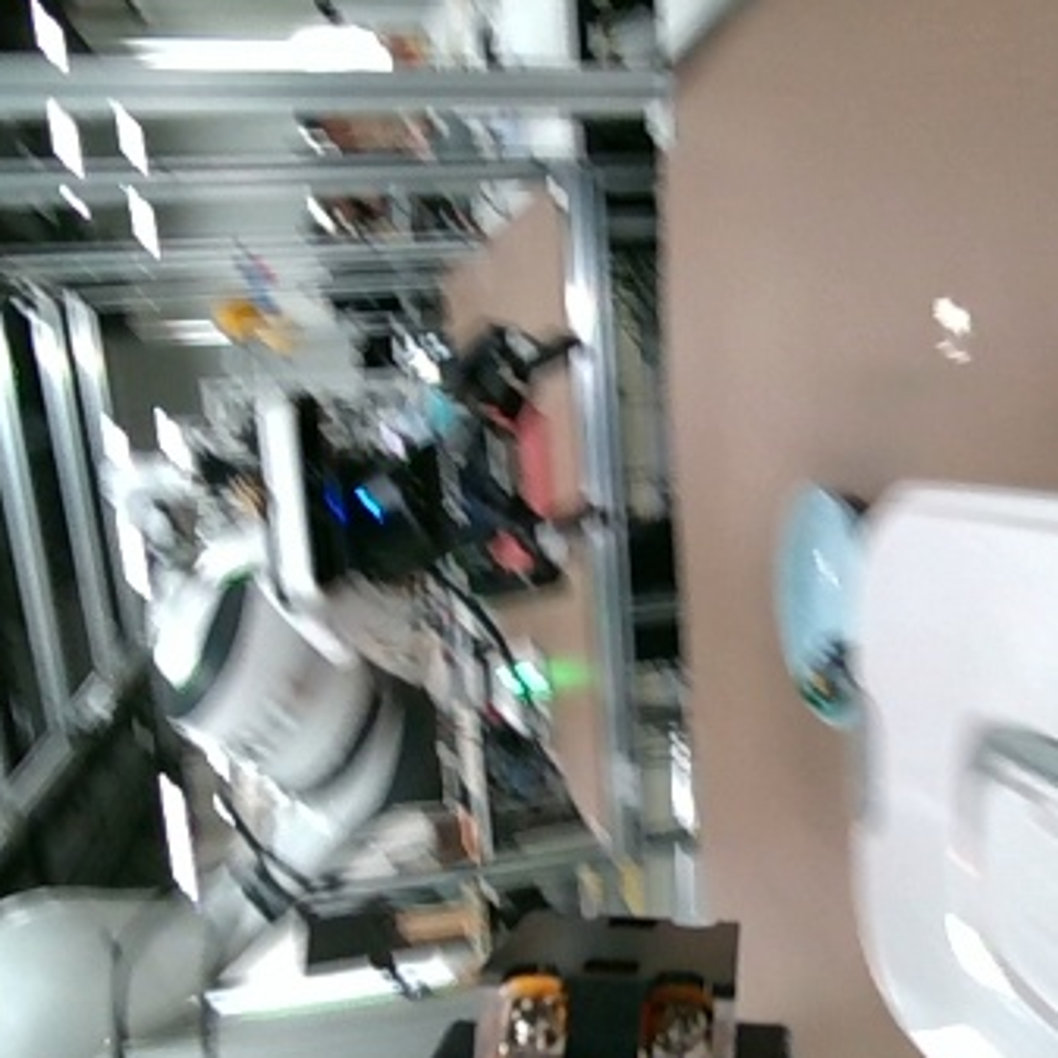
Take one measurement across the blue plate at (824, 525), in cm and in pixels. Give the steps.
True size ≈ 17.5 cm
Edge pixels: (817, 491), (817, 714)
Apparent size = 714 - 491 = 223 px
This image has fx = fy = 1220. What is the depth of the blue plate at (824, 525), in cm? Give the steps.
Distance = focal length × true size / apparent size = 1220 × 17.5 / 223 = 95.7 cm
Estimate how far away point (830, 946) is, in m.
1.06
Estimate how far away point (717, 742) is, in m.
1.36
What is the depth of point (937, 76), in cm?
72.5
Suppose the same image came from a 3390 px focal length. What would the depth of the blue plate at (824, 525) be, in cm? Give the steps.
Distance = focal length × true size / apparent size = 3390 × 17.5 / 223 = 266.0 cm
